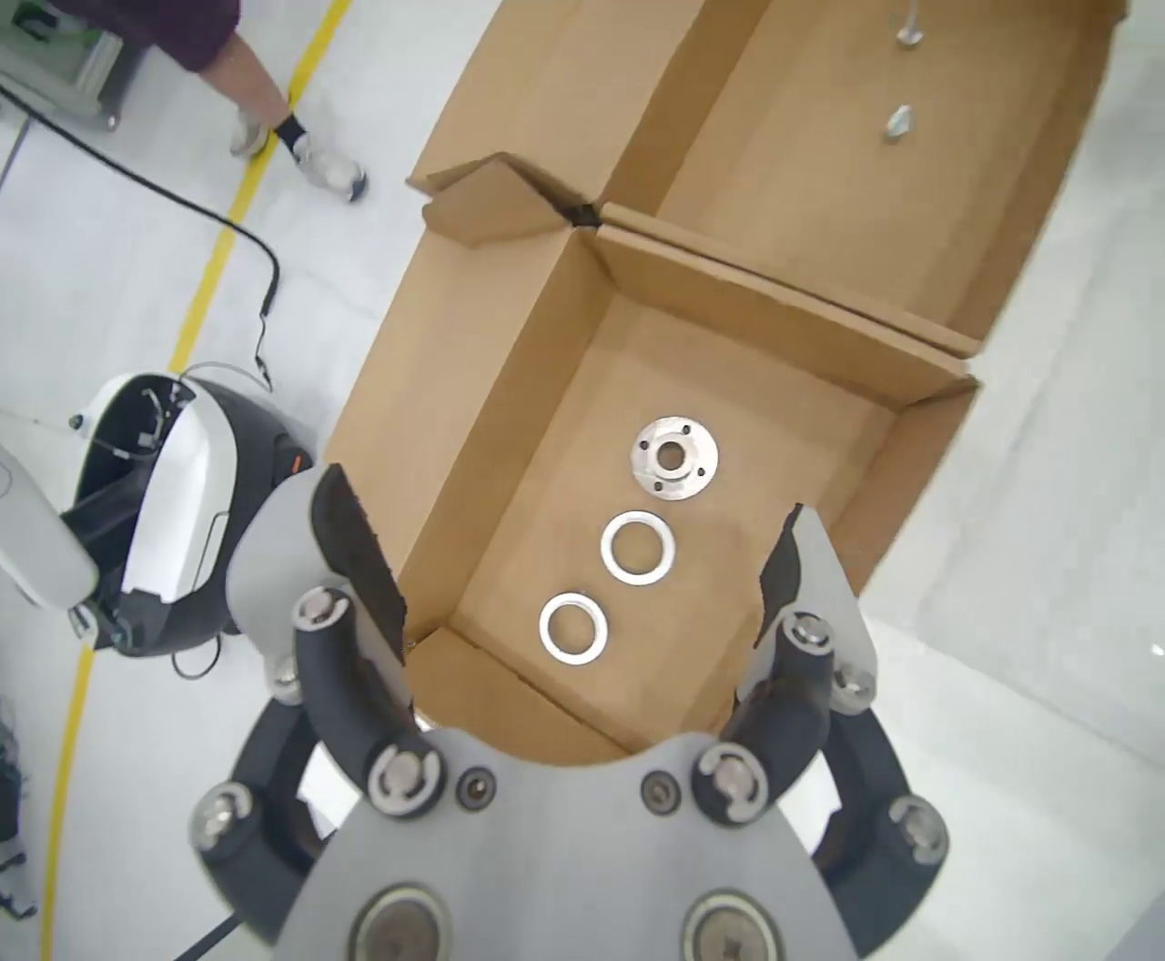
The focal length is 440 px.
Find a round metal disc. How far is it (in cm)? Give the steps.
Pixel: (673, 455)
Endpoints: (631, 458), (717, 458)
Size in pixels = 717 − 631 = 86 px
True size ≈ 5.6 cm
Depth = focal length × true size / size in pixels = 440 × 5.6 / 86 = 28.7 cm
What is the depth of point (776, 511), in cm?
27.6
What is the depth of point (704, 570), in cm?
28.9
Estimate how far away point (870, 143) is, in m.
0.263
